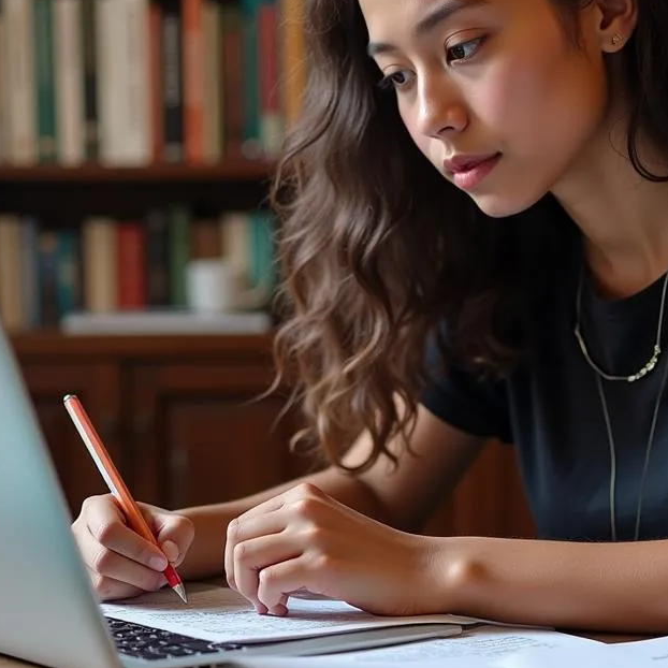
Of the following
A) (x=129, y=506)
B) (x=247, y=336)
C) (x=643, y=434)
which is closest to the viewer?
(x=129, y=506)

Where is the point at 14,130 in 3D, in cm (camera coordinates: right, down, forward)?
(-57, -36, 263)

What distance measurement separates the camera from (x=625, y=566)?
982 mm

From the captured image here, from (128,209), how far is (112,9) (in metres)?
0.44

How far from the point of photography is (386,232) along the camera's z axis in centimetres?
151

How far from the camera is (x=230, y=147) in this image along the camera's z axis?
267 centimetres

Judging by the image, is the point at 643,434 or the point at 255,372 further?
the point at 255,372

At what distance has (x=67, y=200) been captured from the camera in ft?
9.47

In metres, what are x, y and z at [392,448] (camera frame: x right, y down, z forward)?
(0.06, 0.12, 1.52)

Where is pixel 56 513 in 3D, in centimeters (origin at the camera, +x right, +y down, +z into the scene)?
(-15, 9, 78)

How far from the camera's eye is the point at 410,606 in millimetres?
991

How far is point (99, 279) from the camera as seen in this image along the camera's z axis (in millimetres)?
2735

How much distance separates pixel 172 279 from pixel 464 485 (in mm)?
675

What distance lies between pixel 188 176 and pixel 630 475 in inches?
56.2

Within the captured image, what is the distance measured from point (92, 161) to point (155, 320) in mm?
319

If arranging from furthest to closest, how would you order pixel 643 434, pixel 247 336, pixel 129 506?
pixel 247 336 > pixel 643 434 > pixel 129 506

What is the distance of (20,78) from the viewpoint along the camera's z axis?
103 inches

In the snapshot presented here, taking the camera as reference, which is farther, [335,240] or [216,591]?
[335,240]

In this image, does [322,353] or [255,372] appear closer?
[322,353]

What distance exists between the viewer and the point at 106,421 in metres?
2.54

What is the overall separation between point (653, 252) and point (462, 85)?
0.95 feet

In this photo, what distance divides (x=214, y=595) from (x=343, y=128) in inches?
22.6

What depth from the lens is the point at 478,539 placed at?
1.02 m
